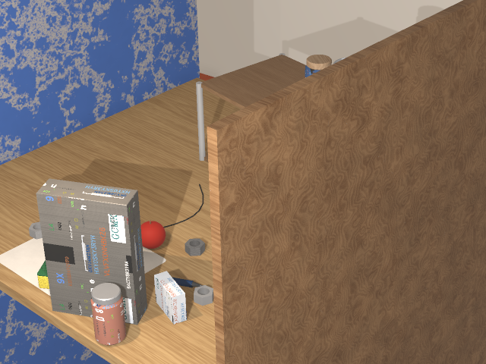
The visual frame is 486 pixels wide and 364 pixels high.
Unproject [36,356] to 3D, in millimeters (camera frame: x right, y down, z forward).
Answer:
(-600, 508, 2933)

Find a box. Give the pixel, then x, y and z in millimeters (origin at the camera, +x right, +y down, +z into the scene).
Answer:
(92, 245), at (-290, 122, 1946)

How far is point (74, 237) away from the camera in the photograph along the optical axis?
76.73 inches

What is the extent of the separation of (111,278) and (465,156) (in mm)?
757

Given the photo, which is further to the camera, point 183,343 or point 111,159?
point 111,159

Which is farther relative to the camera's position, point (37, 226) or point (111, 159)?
point (111, 159)

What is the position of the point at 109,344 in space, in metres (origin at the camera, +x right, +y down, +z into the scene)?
(-0.258, 0.315, 1.956)

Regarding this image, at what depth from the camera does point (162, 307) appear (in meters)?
2.055

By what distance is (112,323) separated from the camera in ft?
6.340

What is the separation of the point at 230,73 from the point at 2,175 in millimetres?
629

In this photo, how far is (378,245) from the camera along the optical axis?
1.922 meters

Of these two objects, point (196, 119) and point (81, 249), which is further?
point (196, 119)

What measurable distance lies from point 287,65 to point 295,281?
0.954 metres

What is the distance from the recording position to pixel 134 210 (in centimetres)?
191.6

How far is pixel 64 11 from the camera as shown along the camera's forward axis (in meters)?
2.584

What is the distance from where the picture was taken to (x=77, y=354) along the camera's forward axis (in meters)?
3.065

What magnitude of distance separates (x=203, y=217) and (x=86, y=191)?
49.0cm

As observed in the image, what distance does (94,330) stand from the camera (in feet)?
6.439
